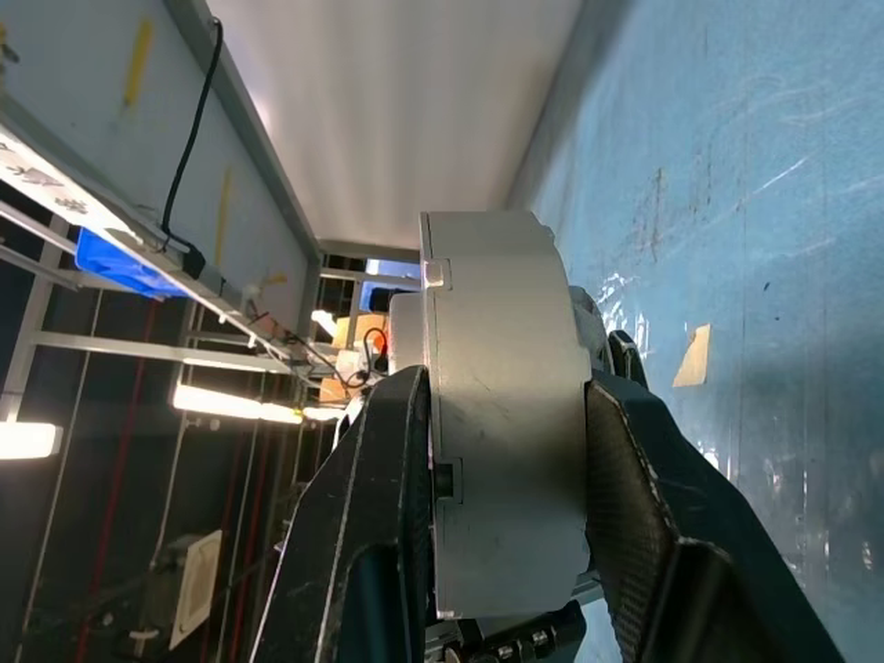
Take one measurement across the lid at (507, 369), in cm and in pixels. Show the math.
Physical size: about 7.6 cm
Opposite edges: (499, 212), (521, 613)
Size in pixels = sqrt((521 - 499)^2 + (613 - 212)^2) = 402 px
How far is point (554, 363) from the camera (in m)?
0.088
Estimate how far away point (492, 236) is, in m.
0.106
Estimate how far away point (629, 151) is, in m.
0.378
